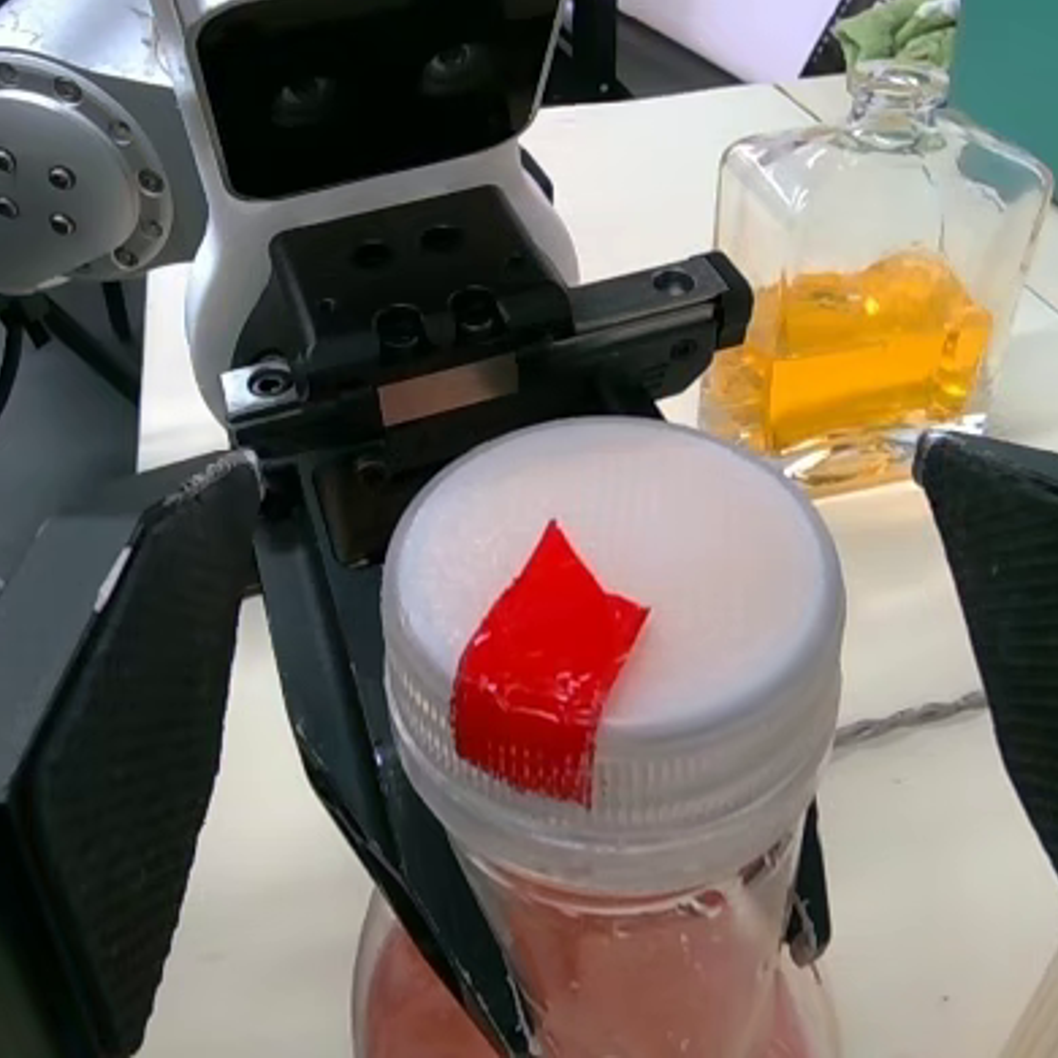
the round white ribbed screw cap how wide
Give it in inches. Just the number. 1.4
